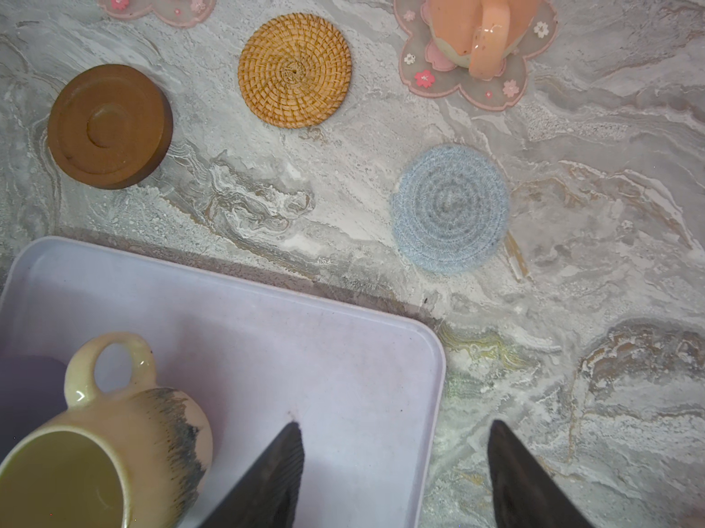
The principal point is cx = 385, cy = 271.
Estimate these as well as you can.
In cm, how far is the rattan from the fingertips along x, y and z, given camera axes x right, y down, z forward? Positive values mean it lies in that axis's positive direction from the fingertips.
[-9.0, -23.1, 19.2]
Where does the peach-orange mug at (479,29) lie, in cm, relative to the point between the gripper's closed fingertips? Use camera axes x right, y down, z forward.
[6.0, -20.1, 11.2]
